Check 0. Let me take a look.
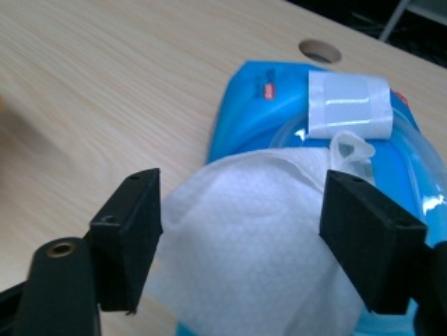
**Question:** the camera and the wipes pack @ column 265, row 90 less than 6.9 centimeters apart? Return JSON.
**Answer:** {"result": false}

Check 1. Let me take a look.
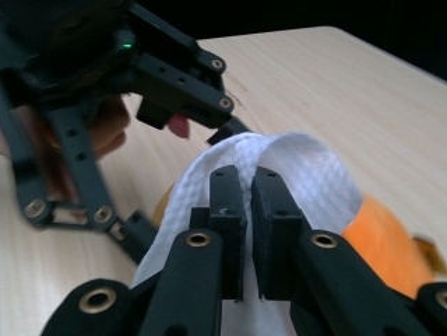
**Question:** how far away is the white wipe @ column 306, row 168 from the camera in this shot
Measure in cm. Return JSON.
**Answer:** {"result_cm": 12.7}

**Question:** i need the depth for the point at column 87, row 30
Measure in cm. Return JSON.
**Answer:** {"result_cm": 12.4}

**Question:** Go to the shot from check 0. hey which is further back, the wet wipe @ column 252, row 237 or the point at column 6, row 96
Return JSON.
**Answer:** {"result": "point at column 6, row 96"}

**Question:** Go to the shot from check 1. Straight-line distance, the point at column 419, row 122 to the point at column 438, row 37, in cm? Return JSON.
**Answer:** {"result_cm": 131.2}

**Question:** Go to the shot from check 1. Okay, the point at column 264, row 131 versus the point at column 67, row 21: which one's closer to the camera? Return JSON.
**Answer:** {"result": "point at column 67, row 21"}

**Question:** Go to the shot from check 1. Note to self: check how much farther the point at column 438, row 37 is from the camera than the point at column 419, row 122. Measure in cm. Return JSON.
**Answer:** {"result_cm": 98.0}

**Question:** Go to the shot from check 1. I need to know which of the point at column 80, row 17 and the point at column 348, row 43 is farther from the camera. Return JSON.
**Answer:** {"result": "point at column 348, row 43"}

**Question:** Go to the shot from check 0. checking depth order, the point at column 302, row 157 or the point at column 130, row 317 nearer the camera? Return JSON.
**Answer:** {"result": "point at column 302, row 157"}

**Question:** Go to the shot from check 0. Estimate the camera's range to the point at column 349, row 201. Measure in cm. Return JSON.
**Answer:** {"result_cm": 8.0}

